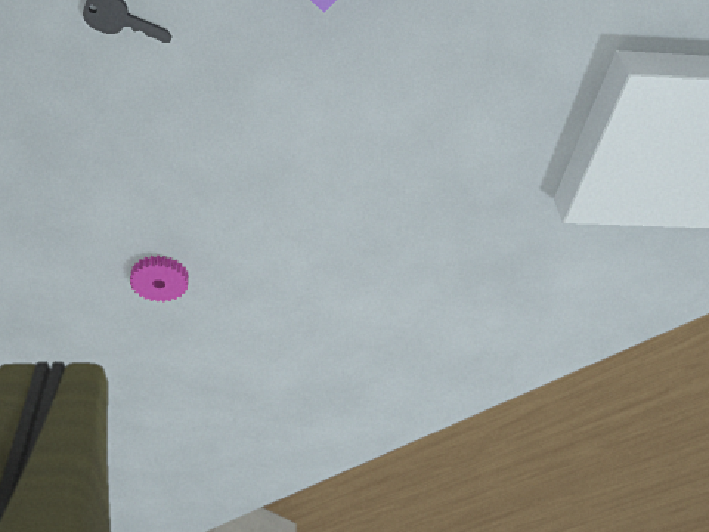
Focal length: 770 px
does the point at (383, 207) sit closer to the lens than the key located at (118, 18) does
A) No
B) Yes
A
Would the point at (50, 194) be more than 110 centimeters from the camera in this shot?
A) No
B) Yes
A
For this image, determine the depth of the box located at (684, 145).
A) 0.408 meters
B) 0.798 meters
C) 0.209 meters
A
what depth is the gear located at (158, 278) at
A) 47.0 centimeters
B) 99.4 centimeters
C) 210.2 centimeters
A
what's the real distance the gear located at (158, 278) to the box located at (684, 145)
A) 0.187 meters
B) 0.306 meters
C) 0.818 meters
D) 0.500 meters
B
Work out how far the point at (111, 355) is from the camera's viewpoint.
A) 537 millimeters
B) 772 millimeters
A
